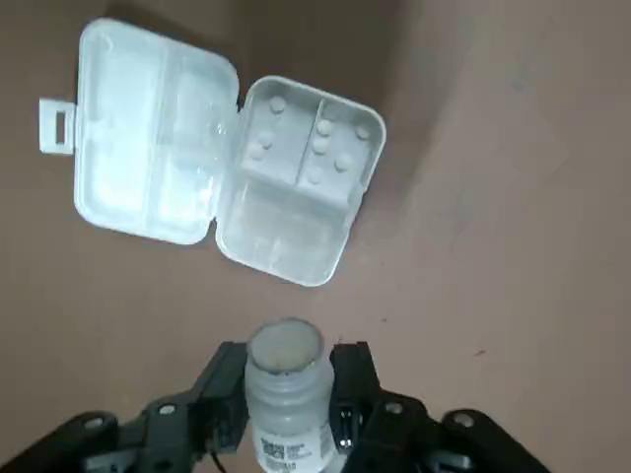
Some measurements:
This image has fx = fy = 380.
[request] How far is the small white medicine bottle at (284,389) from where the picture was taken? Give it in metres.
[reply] 0.110 metres
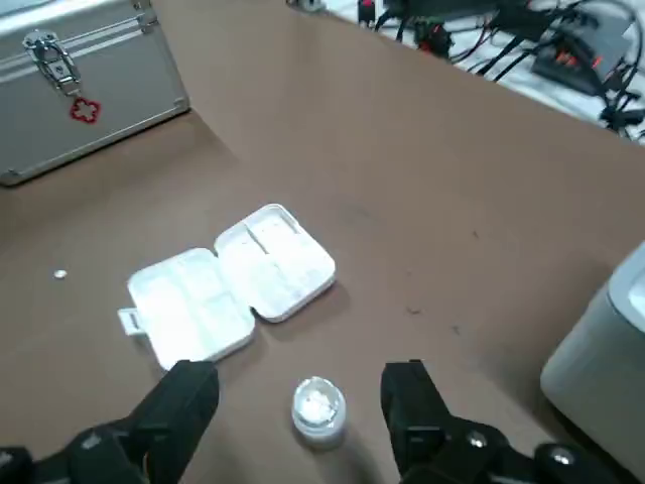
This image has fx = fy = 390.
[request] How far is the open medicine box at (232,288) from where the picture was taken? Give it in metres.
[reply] 0.328 metres
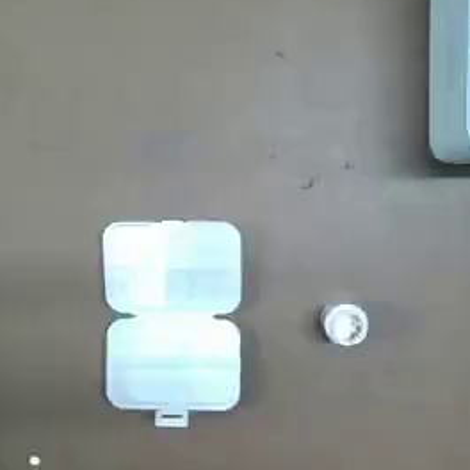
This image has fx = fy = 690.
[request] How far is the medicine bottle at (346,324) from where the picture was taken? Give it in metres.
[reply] 0.536 metres
